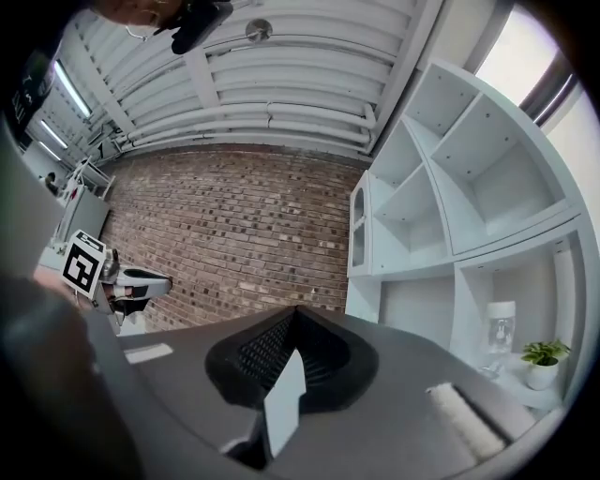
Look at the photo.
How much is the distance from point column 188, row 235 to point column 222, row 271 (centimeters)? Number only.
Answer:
46.3
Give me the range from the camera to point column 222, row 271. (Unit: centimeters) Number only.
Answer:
97.0
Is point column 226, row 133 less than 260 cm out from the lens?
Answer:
Yes.
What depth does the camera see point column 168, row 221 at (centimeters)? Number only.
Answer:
105.5
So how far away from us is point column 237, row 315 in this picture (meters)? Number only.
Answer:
0.888
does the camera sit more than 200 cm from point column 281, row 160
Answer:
No.
